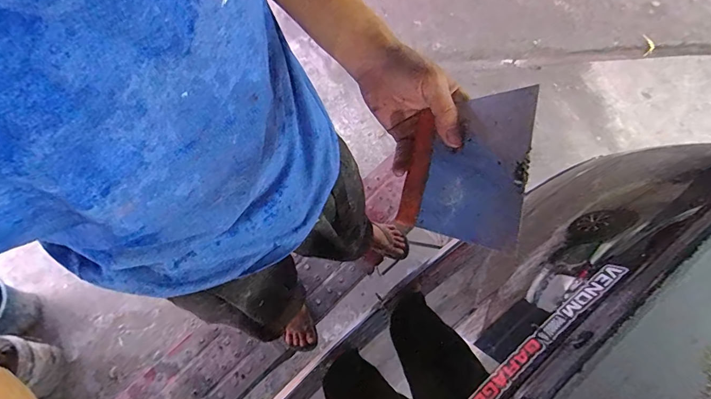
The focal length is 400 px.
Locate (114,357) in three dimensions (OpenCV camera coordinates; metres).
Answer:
(-1.230, 0.806, 2.045)

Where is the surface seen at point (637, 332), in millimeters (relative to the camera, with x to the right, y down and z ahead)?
(337, 159, 479)

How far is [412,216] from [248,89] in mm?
168

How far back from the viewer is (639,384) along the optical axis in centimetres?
45.4

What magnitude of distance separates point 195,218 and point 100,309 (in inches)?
90.25

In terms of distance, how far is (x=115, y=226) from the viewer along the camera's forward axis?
275 mm

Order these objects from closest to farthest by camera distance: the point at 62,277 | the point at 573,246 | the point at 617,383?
the point at 617,383 < the point at 573,246 < the point at 62,277

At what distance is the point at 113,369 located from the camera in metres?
2.009

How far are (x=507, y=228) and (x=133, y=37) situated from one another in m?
0.266

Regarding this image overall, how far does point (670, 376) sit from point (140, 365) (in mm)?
2236

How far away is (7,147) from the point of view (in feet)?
0.568

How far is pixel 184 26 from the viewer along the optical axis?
220mm

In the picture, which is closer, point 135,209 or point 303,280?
point 135,209

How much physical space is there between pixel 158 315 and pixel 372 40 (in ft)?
7.542

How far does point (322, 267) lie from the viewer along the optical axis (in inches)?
51.84

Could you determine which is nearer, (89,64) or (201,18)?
(89,64)

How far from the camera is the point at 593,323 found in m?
0.516

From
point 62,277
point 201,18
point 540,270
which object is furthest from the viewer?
point 62,277

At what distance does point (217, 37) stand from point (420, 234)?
200.4cm

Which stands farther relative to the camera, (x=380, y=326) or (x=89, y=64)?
(x=380, y=326)

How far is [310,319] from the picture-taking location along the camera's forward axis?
3.957 ft

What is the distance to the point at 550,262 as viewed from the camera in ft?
6.278

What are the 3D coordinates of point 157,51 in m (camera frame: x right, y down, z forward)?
(-0.106, -0.079, 0.215)
